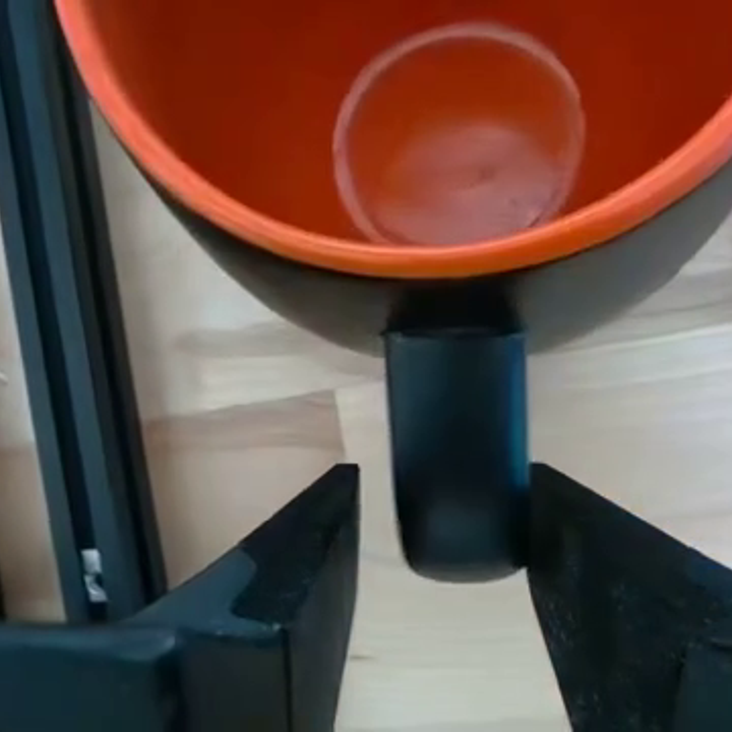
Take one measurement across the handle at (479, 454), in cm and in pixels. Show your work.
Physical span ~ 1.9 cm
Opposite edges: (393, 456), (527, 453)
Span in pixels = sqrt((527 - 393)**2 + (456 - 453)**2) = 134 px
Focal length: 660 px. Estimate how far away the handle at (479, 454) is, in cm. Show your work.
Distance from the camera = focal length * physical span / span in pixels = 660 * 1.9 / 134 = 9.4 cm
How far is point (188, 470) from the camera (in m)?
0.19
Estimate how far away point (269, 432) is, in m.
0.18
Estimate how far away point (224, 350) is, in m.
0.19
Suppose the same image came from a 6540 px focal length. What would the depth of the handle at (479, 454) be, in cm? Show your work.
Distance from the camera = focal length * physical span / span in pixels = 6540 * 1.9 / 134 = 92.7 cm
